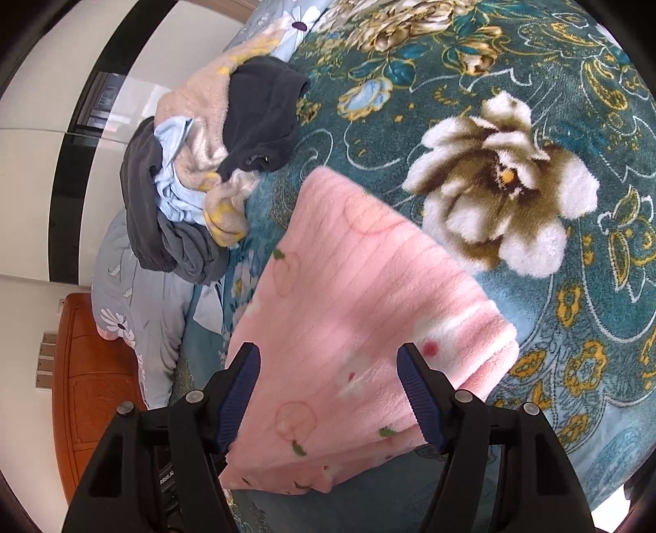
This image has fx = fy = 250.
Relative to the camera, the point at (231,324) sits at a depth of 16.3 inches.
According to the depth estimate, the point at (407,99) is 7.9 inches from the camera.
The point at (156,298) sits 24.8 inches from the camera.
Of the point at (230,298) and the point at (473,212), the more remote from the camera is the point at (230,298).
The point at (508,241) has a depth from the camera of 5.6 inches.
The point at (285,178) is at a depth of 13.1 inches.
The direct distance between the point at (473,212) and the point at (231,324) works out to 15.6 inches.
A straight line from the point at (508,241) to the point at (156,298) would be 32.0 inches long.
